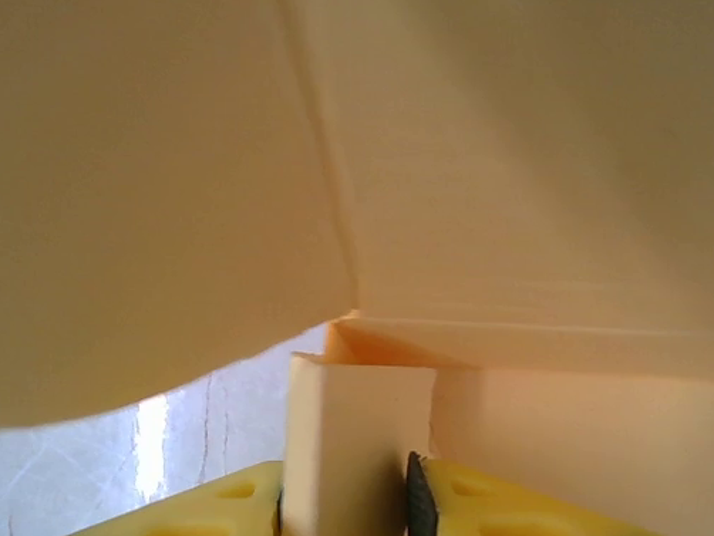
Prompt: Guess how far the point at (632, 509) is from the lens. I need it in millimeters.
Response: Approx. 107 mm

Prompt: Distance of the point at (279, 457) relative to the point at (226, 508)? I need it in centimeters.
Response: Approx. 4.3 cm

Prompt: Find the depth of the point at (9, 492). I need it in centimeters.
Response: Approx. 12.0 cm

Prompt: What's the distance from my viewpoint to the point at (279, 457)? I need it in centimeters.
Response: Approx. 11.5 cm

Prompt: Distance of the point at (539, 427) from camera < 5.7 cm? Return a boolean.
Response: False

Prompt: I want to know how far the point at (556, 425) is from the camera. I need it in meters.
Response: Approx. 0.112 m

